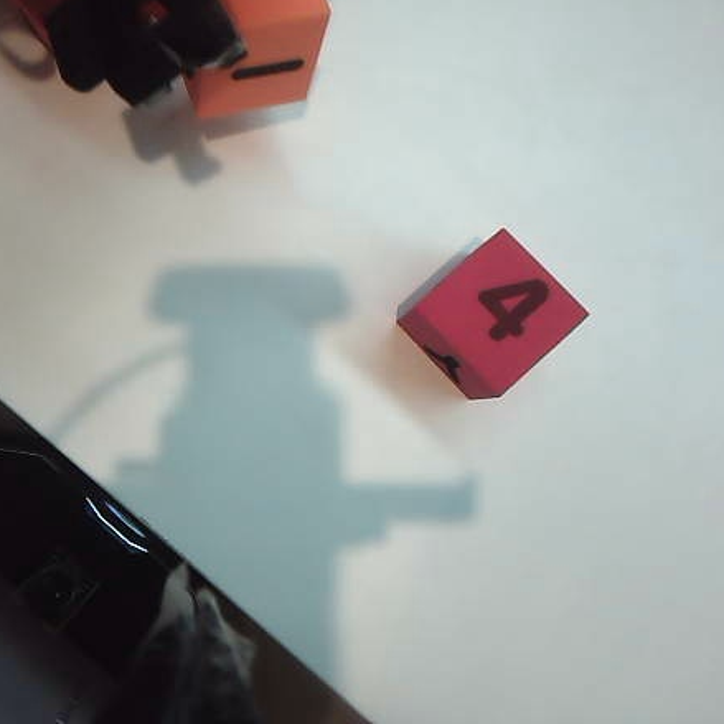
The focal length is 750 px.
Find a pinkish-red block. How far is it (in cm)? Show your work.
Pixel: (497, 312)
Opposite edges: (449, 272), (535, 363)
Span in pixels = sqrt((535 - 449)^2 + (363 - 272)^2) = 125 px
Real span ≈ 5.0 cm
Distance = focal length * real span / span in pixels = 750 * 5.0 / 125 = 30.0 cm
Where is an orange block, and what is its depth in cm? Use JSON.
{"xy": [281, 10], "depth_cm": 28.4}
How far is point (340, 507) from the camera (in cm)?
34.8
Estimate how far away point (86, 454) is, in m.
0.353
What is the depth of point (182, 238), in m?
0.364
